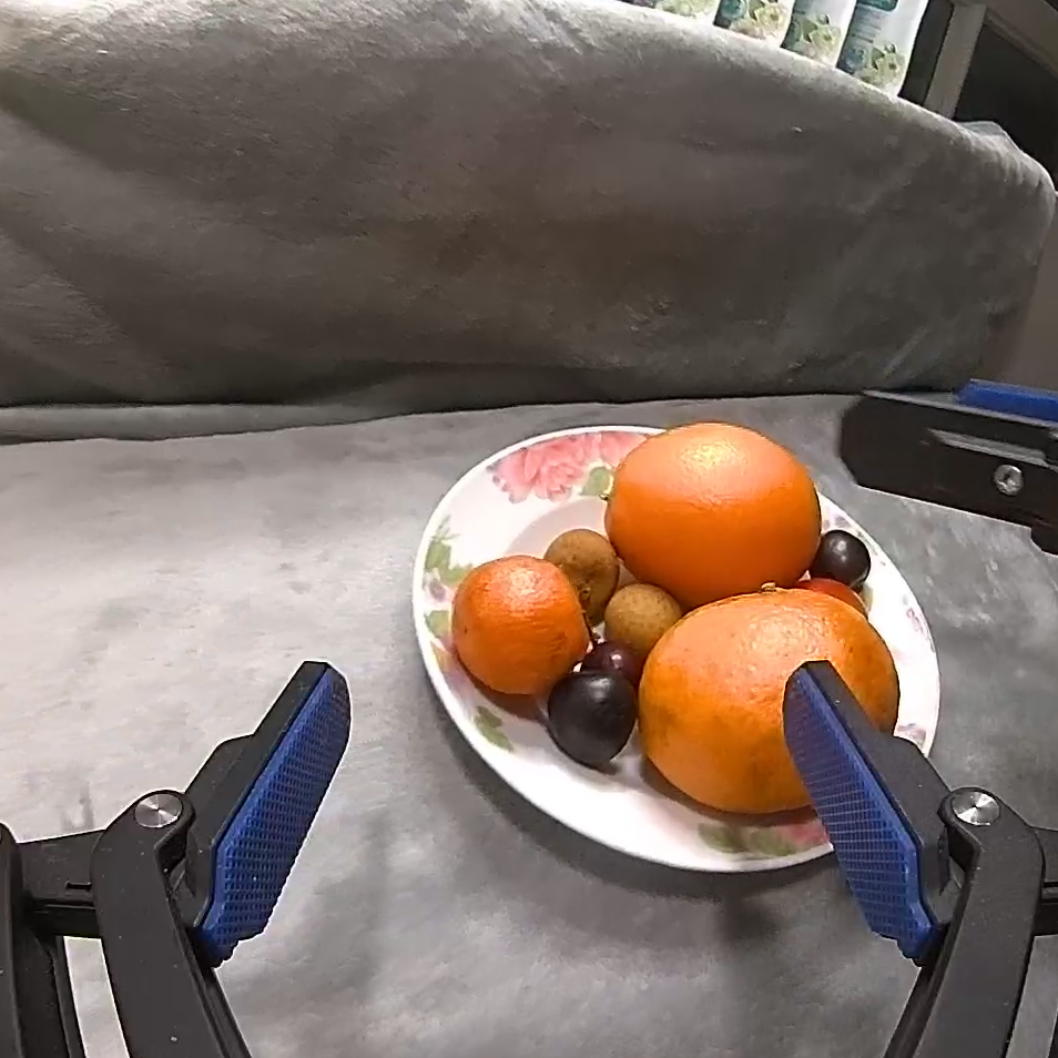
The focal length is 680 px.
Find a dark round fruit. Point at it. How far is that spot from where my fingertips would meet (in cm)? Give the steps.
Where the fingertips would meet: at (565, 665), depth ≈ 13.1 cm
Dark round fruit: at (589, 714), depth ≈ 16.9 cm
Forward = object depth - fingertip depth = 16.9 - 13.1 = 3.8 cm
Right of the fingertips ≈ 0.6 cm
Down from the fingertips ≈ 2.4 cm
Distance = √(forward² + right² + down²) = √(3.8² + 0.6² + 2.4²) = 4.5 cm
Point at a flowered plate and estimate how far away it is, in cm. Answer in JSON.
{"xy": [539, 489], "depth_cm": 25.2}
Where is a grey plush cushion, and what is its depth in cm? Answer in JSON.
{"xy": [681, 1030], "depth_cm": 13.0}
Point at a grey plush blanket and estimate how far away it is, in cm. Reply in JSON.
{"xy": [336, 179], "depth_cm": 22.1}
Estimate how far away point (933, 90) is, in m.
1.133
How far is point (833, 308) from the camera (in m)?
0.369
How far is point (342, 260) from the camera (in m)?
0.244
